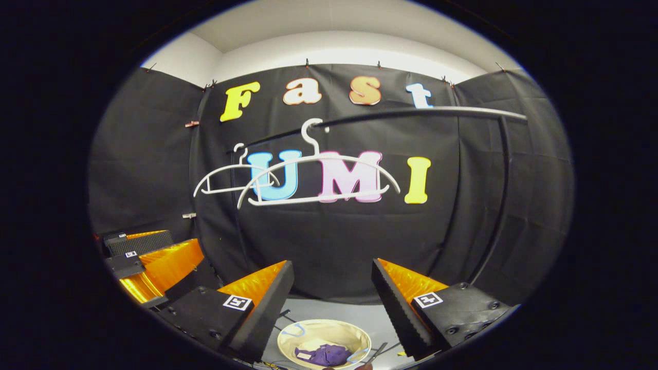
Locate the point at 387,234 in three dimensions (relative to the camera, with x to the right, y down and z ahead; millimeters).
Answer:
(329, 295, 868)

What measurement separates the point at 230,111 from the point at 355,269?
1395 mm

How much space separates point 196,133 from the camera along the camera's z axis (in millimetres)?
765

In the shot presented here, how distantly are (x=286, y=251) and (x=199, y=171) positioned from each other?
810 mm

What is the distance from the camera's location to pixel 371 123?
83.0cm

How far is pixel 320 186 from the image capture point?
0.848m

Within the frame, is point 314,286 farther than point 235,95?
Yes

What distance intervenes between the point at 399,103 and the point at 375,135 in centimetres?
32.6

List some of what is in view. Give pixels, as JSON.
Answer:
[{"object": "laundry hamper", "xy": [354, 336]}]

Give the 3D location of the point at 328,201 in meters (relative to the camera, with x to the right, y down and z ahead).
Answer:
(-0.010, 0.074, 0.852)

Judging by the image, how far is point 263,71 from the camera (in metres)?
0.777

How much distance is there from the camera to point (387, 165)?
831 millimetres

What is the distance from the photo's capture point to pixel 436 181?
0.829m

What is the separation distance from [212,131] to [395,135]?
3.682ft

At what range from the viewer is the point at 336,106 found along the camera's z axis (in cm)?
82.5

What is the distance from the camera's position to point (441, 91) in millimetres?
823
